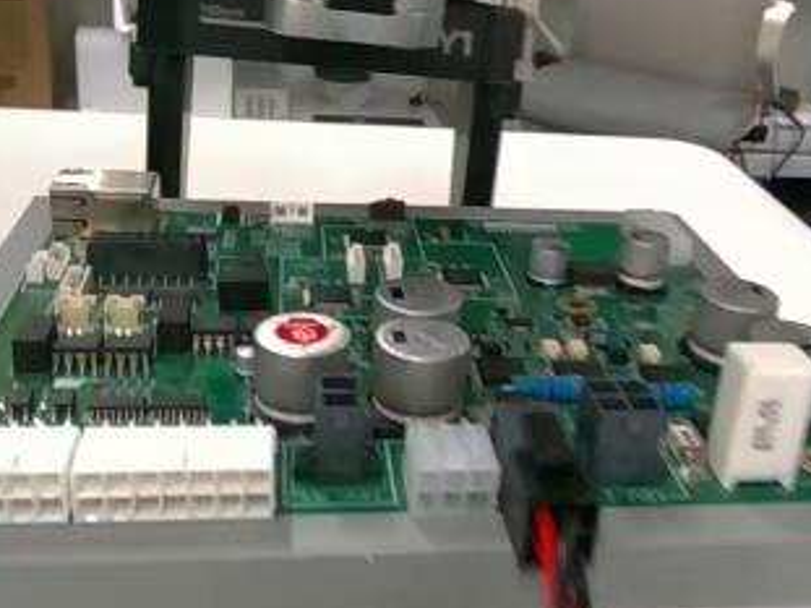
What is the true length of the white block located at (762, 416), not its size in pixels?
Options: 13 mm | 6 mm | 26 mm | 52 mm
26 mm
